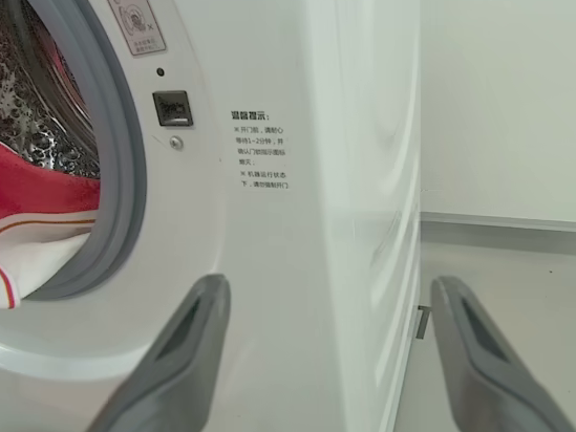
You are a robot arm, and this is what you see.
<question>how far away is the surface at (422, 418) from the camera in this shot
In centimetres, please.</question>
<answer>Around 65.4 centimetres.</answer>
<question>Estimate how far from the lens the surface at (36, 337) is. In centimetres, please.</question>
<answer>It's roughly 48.1 centimetres from the lens.</answer>
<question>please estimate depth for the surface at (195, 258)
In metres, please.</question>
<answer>It's 0.372 metres away.</answer>
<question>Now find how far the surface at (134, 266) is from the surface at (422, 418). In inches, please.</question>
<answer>Estimated: 17.9 inches.</answer>
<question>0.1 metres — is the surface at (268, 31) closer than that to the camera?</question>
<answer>no</answer>
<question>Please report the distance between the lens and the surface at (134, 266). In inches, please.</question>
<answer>15.7 inches.</answer>
